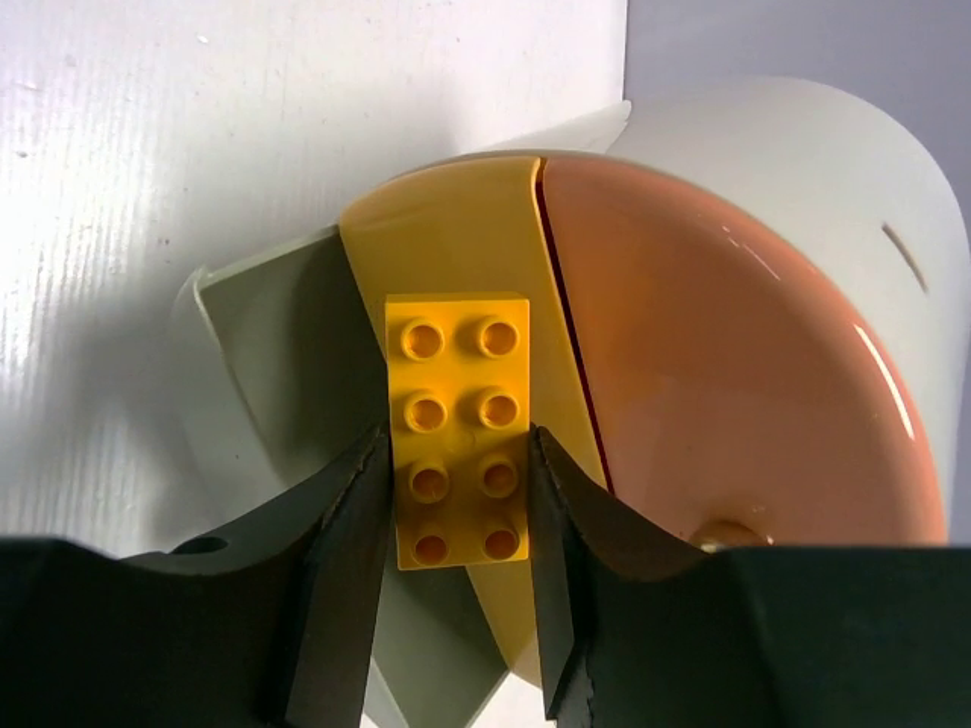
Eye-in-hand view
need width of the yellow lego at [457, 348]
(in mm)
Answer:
31 millimeters
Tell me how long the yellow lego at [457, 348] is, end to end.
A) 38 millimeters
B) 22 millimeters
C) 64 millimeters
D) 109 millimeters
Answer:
C
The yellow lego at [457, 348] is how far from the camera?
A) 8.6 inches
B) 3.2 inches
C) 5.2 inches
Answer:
C
